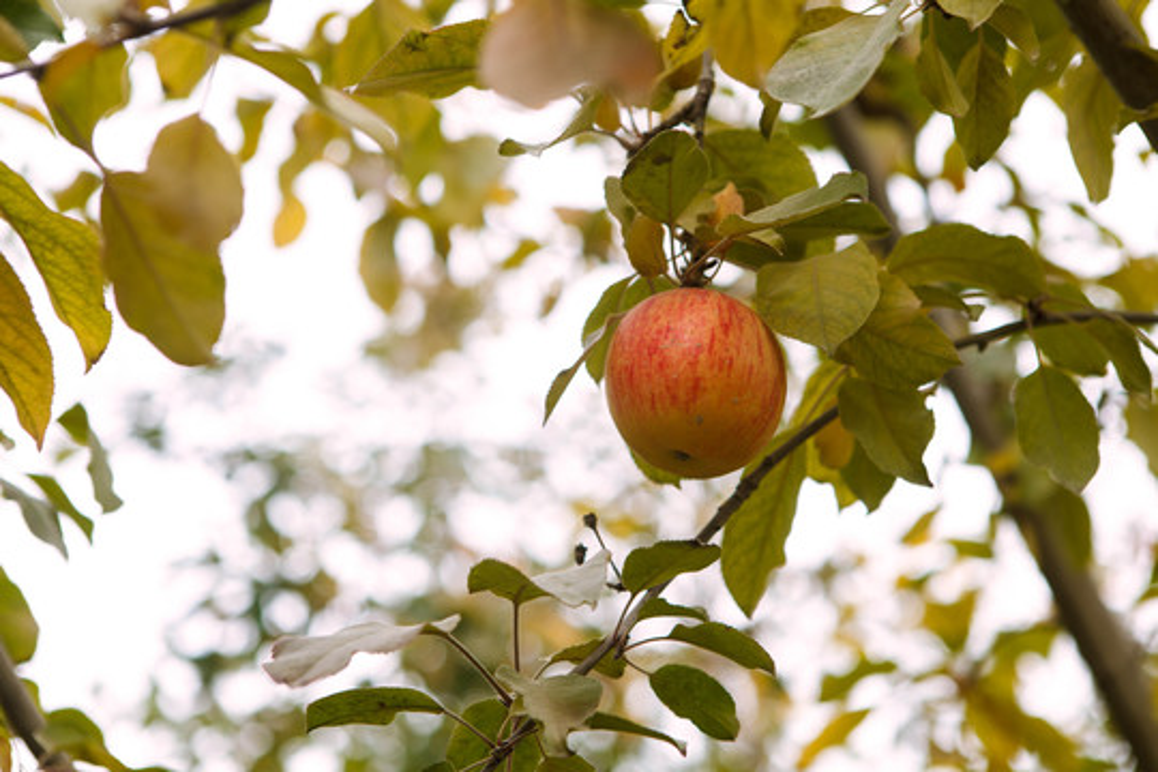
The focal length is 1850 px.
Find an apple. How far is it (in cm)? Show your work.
Location: (695, 382)
Opposite edges: (661, 292), (730, 470)
Apparent span = sqrt((730 - 661)**2 + (470 - 292)**2) = 191 px
Physical span ~ 7.2 cm
Distance from the camera = focal length * physical span / apparent span = 1850 * 7.2 / 191 = 69.7 cm
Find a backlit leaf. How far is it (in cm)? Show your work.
Location: (762, 532)
Opposite edges: (734, 599), (796, 451)
Apparent span = sqrt((796 - 734)**2 + (599 - 451)**2) = 160 px
Physical span ~ 7.0 cm
Distance from the camera = focal length * physical span / apparent span = 1850 * 7.0 / 160 = 80.9 cm
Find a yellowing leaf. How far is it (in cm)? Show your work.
Location: (1058, 427)
Opposite edges: (1034, 372), (1081, 487)
Apparent span = sqrt((1081 - 1034)**2 + (487 - 372)**2) = 124 px
Physical span ~ 5.1 cm
Distance from the camera = focal length * physical span / apparent span = 1850 * 5.1 / 124 = 76.1 cm
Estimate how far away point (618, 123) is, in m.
0.775
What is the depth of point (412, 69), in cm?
72.6
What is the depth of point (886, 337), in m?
0.703
